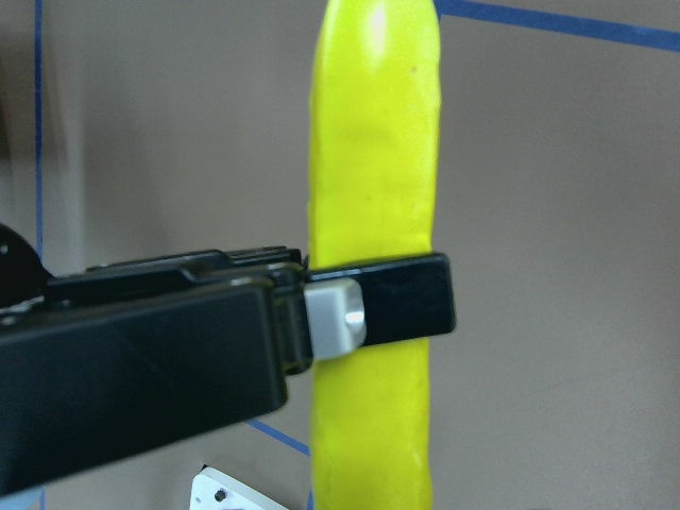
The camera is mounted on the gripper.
I'm checking: point <362, 80> further than 0.07 meters from the camera?
Answer:
yes
What's the camera's distance to point <543, 121>? No need to be exact. Reply in plain English.
Answer:
The camera is separated from point <543, 121> by 0.32 meters.
Which has the larger depth value, point <92, 238> or point <387, 402>? Reply in plain English.
Answer:
Checking point <92, 238> against point <387, 402>, the farther from the camera turns out to be point <92, 238>.
Need depth of point <420, 33> from the camera. No need to be exact. Reply in plain English.
Answer:
Along the camera's viewing axis, point <420, 33> is 0.12 meters out.
Ranking point <618, 98> and point <565, 395> by distance from the camera, which comes out farther? Reply in plain English.
Answer:
Seen from the camera, of point <618, 98> and point <565, 395> the further one is point <565, 395>.
how far is point <387, 402> from point <565, 395> in real life
No need to be exact. Reply in plain English.
Answer:
The distance from point <565, 395> to point <387, 402> is 0.28 meters.
